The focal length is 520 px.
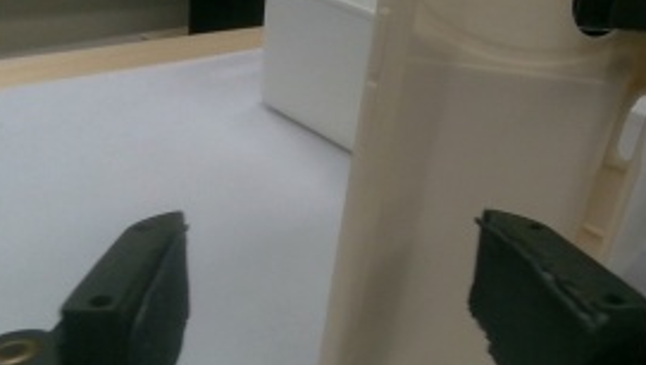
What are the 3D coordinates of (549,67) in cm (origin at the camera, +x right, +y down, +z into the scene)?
(5.4, -2.7, 13.1)

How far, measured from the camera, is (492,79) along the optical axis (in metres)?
0.128

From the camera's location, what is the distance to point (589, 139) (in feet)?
0.466

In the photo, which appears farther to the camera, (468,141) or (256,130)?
(256,130)

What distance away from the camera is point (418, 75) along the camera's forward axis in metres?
0.121

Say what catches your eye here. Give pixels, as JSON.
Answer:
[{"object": "case", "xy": [477, 206]}]

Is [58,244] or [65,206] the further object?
[65,206]

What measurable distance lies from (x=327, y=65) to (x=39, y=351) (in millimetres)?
294

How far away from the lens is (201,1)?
4.439ft

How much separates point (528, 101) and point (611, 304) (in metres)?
0.072

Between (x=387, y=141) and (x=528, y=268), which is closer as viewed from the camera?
(x=528, y=268)

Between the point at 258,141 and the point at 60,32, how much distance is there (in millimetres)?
1391

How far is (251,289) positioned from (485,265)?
0.503 ft

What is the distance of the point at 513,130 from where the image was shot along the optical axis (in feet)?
0.442

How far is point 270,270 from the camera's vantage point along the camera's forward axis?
0.245 metres

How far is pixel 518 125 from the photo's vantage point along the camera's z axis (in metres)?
0.134

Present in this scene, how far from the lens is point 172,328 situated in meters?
0.081

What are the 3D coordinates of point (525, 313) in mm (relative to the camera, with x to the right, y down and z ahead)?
(32, 21, 84)
